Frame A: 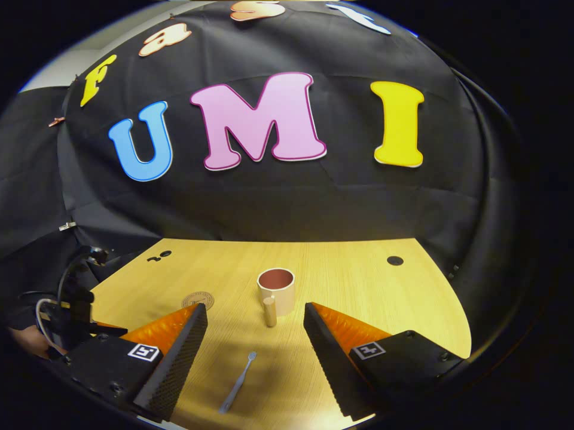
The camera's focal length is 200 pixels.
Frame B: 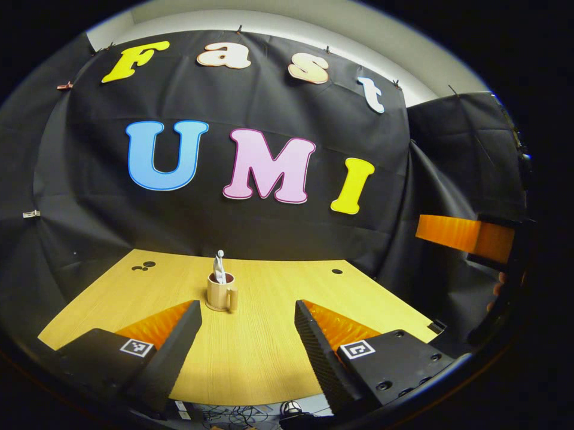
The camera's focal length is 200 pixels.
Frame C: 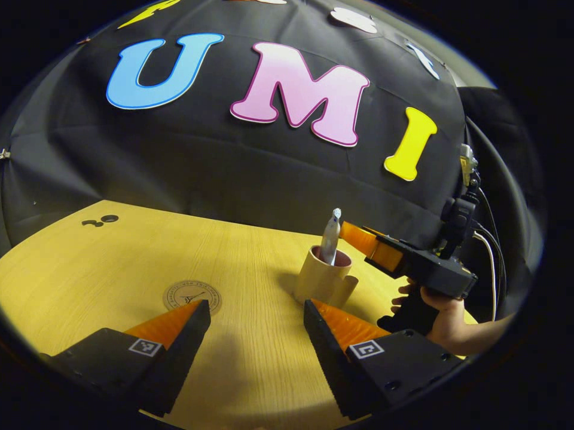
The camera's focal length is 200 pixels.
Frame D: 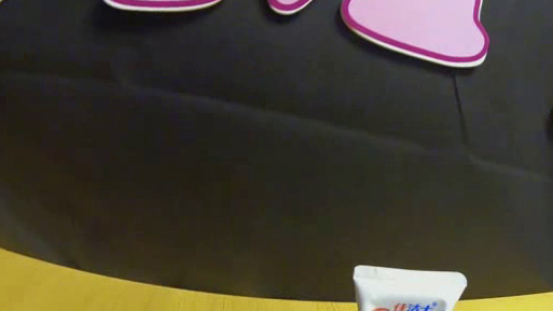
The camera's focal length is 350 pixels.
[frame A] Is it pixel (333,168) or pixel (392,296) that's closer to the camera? pixel (392,296)
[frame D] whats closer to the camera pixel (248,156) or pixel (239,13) pixel (239,13)
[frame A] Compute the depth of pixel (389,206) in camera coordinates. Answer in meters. about 0.580 m
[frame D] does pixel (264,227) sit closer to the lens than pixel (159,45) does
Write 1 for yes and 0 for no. 0
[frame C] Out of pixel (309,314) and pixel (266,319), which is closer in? pixel (309,314)
